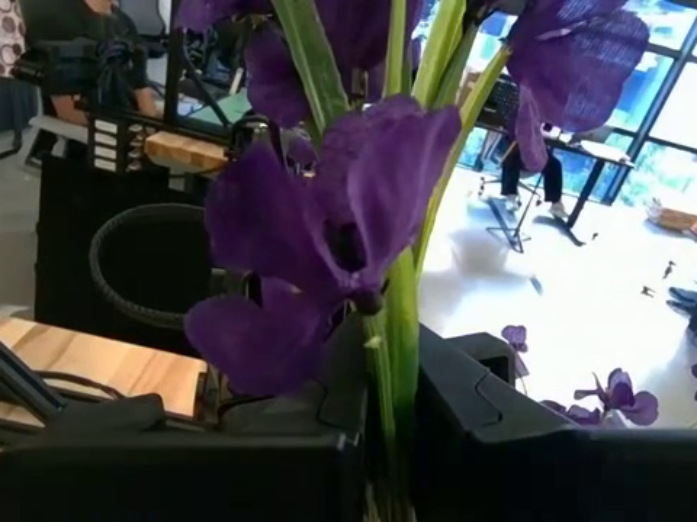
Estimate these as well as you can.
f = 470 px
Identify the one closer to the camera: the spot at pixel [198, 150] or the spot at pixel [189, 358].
The spot at pixel [189, 358]

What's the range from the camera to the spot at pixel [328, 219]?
0.07 m

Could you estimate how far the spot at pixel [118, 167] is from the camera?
1.49 m

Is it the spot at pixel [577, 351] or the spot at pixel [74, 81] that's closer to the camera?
The spot at pixel [74, 81]

